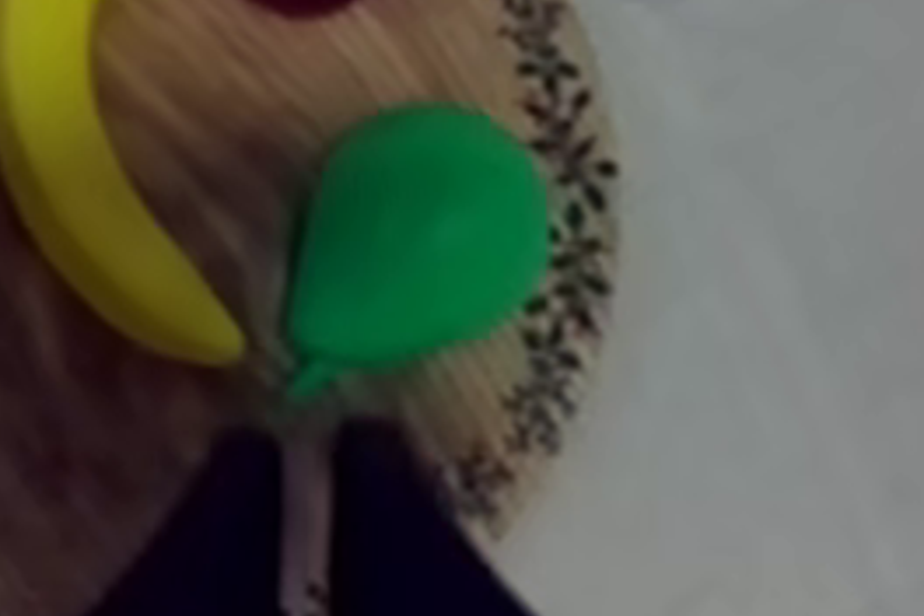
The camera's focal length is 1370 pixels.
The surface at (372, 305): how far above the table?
1.7 in.
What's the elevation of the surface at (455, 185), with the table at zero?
2.2 in.
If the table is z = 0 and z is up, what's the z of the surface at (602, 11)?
0.0 in.
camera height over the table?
15.0 in.
